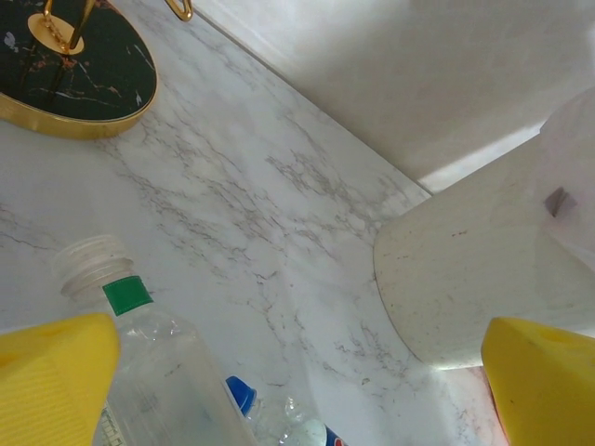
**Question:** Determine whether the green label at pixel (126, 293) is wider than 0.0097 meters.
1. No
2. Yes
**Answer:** 2

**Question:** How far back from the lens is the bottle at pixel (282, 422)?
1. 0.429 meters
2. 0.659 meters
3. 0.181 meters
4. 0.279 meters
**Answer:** 4

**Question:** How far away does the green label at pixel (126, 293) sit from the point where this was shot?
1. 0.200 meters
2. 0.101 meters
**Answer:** 1

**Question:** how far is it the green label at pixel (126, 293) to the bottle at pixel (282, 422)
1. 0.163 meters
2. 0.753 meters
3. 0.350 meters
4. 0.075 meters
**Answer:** 1

